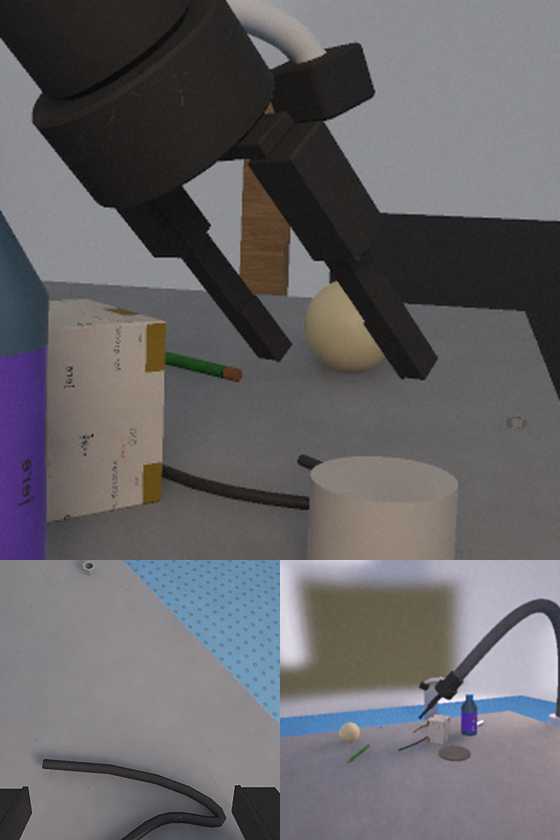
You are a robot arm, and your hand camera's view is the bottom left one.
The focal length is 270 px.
Let me check the distance from the nut at pixel (87, 567) to the spot at (81, 717). Tell me briefly. Answer: Estimated: 12.8 cm.
Let me check the distance from the spot at (242, 571) to the spot at (264, 732). Tell me briefly. Answer: Estimated: 167.7 cm.
Let me check the distance from the spot at (72, 677) to the spot at (66, 617). Tell me briefly. Answer: Estimated: 5.0 cm.
Let me check the distance from the spot at (38, 780) to the spot at (17, 705). Tell me briefly. Answer: Estimated: 4.9 cm.
Guess how far the nut at pixel (87, 567) is from the lens. Answer in a sentence. Answer: Its depth is about 21.9 cm.
Verify: the spot at (38, 780) has smaller depth from the camera than the spot at (264, 732). Write 1 for yes and 0 for no. Answer: 1
What depth does the camera see the spot at (72, 677) at? Tell me briefly. Answer: Around 18.0 cm.
How far is the spot at (17, 705) from where the picture was taken? Tell me briefly. Answer: About 16.8 cm.
